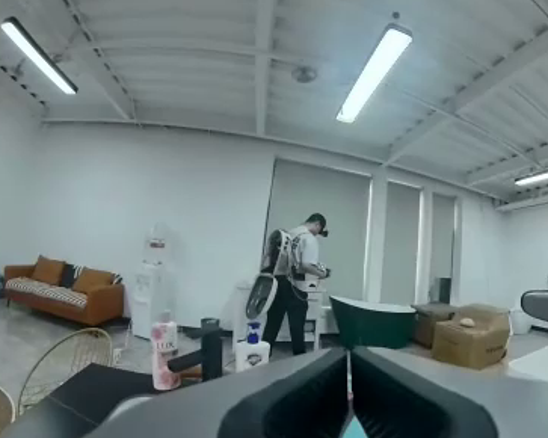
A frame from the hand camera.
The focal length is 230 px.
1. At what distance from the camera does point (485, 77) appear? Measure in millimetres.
The camera is 1256 millimetres from point (485, 77).
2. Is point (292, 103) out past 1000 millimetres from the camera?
yes
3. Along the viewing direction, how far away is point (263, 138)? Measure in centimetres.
334.2 centimetres.
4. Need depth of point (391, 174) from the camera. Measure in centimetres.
333.3 centimetres from the camera.
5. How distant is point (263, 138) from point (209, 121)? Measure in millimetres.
Close to 791 millimetres.
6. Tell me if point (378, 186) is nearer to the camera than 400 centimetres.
yes
